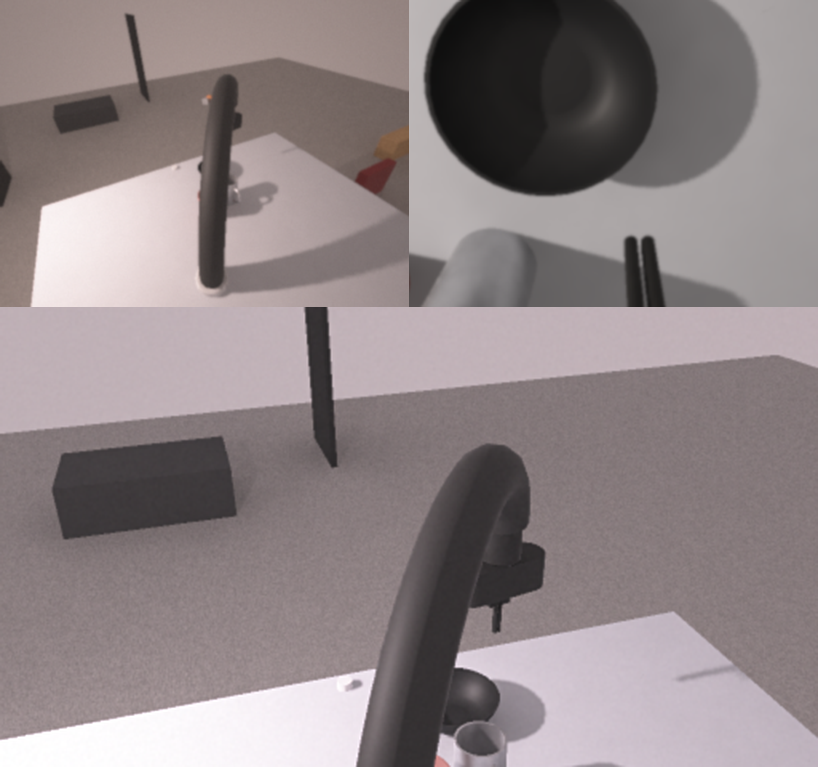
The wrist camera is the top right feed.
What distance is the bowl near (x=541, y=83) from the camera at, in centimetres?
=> 30.6 cm
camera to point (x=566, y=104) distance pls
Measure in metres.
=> 0.312 m
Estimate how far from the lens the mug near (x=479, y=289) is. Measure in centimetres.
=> 29.6 cm
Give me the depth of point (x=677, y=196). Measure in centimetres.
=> 34.6 cm
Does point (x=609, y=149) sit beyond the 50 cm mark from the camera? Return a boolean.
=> false
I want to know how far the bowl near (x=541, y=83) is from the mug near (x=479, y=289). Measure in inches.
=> 5.4 in
